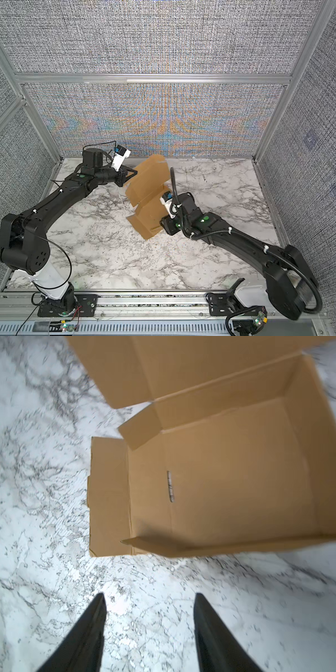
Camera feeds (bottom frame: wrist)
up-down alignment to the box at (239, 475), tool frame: 12 mm up.
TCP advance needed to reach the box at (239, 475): 148 mm.
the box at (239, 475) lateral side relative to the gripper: Right.
